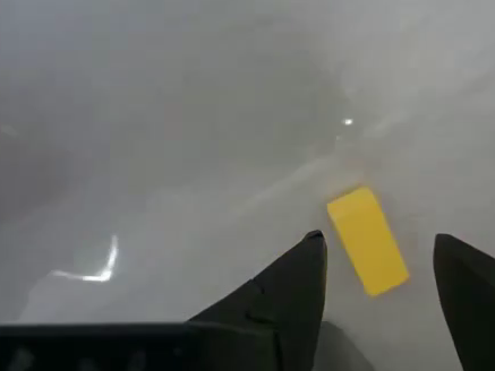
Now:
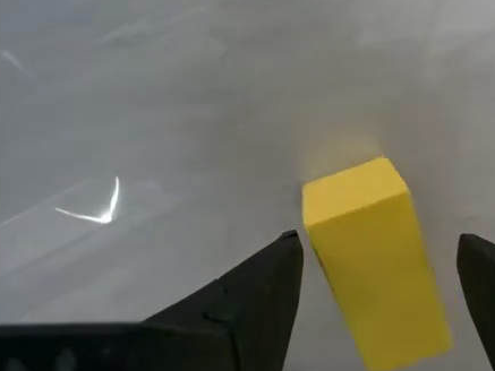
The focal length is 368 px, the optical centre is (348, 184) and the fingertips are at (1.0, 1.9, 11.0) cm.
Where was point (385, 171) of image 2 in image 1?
[366, 194]
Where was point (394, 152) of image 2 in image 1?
[370, 180]
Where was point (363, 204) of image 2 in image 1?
[356, 210]
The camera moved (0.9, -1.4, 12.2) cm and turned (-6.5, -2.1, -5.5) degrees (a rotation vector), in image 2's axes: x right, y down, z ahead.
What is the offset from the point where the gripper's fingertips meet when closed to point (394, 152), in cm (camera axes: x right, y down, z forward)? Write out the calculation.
Match in image 1: (370, 180)
Lens distortion: small, but the shift is too small to rely on once the turn is undone
Depth by eye ~ 12.3 cm
Right of the camera = (x - centre x) * depth / focal length = (394 - 348) * 12.3 / 368 = 1.5 cm
Down from the camera = (y - centre y) * depth / focal length = (152 - 184) * 12.3 / 368 = -1.1 cm
From the fingertips = (right, down, depth) - fingertips = (1.5, -1.1, 12.3) - (1.0, 1.9, 11.0) = (0.5, -3.0, 1.3) cm
Is that point where the fingertips would close? no
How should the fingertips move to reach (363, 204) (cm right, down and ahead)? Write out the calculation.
Match in image 1: (356, 210)
Lens distortion: small
With the camera's turn undone = (356, 210) rotated by (6.5, 2.1, 5.5) degrees = (369, 170)
Parallax in y = 170 - 204 = -34 px
Pixels from centre = 170 - 184 = -14 px
Depth = (focal length * move down - pixels from centre * move ahead) / parallax = (368 * (-1.4) - (-14) * 12.2) / (-34) = (-515.2 - (-170.8)) / (-34) = -344.4 / (-34) = 10.1 cm
Right of the camera = (x - centre x) * depth / focal length = (363 - 348) * 10.1 / 368 = 0.4 cm
Down from the camera = (y - centre y) * depth / focal length = (204 - 184) * 10.1 / 368 = 0.5 cm
From the fingertips = (right, down, depth) - fingertips = (0.4, 0.5, 10.1) - (1.0, 1.9, 11.0) = (-0.6, -1.4, -0.9) cm
Is that point where the fingertips would close? maybe
